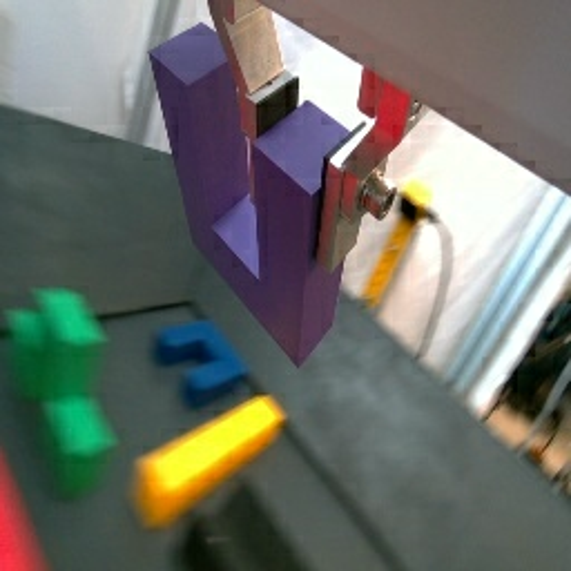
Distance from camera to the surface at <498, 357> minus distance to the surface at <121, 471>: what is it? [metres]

0.201 metres

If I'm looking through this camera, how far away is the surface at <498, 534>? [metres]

0.454 metres

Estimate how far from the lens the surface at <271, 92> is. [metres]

0.128 metres

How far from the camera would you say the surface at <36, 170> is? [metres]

0.441 metres

